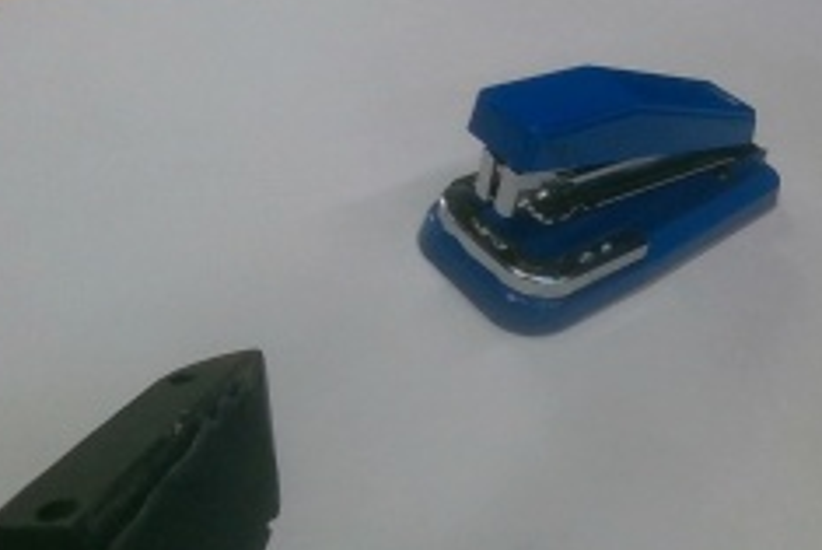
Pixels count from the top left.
**Question:** Length of the blue stapler (longest side)? Use inches. Just the number.
**Answer:** 4.3

**Question:** Tell me how far into the scene the blue stapler sits, measured from the camera. Use inches. Just the number.
**Answer:** 8.2

